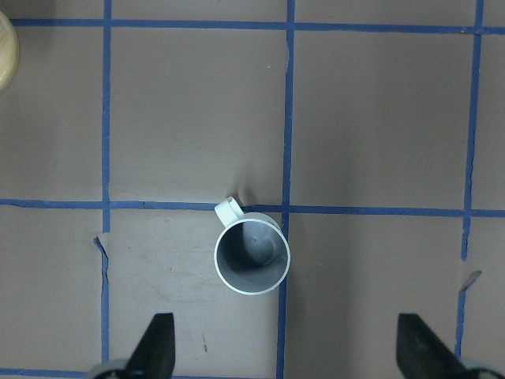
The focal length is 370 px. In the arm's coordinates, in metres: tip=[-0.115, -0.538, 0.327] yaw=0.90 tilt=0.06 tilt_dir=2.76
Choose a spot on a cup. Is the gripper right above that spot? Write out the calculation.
Cup: at (251, 252)
Where the gripper would land: (268, 222)
Gap right in the image ≈ -0.024 m
Gap up in the image ≈ -0.039 m
Image right, in the arm's axes = (cos(yaw), sin(yaw)) = (cos(0.90), sin(0.90)) = (0.622, 0.783)
Image up, in the arm's axes = (-sin(yaw), cos(yaw)) = (-0.783, 0.622)
Move = gap right × image right + gap up × image up = -0.024 × (0.622, 0.783) + (-0.039) × (-0.783, 0.622) = (0.016, -0.043) m
Goal = tip + move = (-0.115, -0.538) + (0.016, -0.043) = (-0.099, -0.581) m
Length of the move = √(0.016² + (-0.043)²) = 0.046 m
Lined up (within 0.02 m)? 0.046 ≥ 0.02, so no
